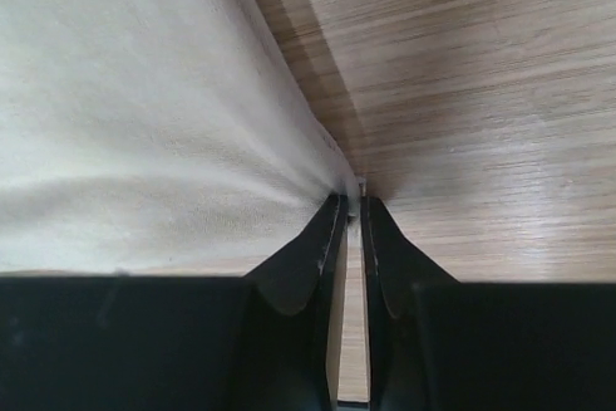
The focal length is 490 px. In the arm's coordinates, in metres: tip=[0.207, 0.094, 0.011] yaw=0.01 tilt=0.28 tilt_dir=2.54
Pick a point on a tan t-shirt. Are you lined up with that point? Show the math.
Tan t-shirt: pixel (95, 71)
Where the gripper would land: (351, 204)
Gap right in the image: about -0.067 m
Gap up in the image: about 0.042 m
Image right, in the arm's axes = (cos(yaw), sin(yaw)) = (cos(0.01), sin(0.01)) = (1.000, 0.010)
Image up, in the arm's axes = (-sin(yaw), cos(yaw)) = (-0.010, 1.000)
Move = gap right * image right + gap up * image up = -0.067 * (1.000, 0.010) + 0.042 * (-0.010, 1.000) = (-0.067, 0.041) m
Target = tip + move = (0.207, 0.094) + (-0.067, 0.041) = (0.140, 0.135) m
Length of the move = sqrt((-0.067)^2 + 0.041^2) = 0.079 m
Lined up (within 0.02 m)? 0.079 >= 0.02, so no
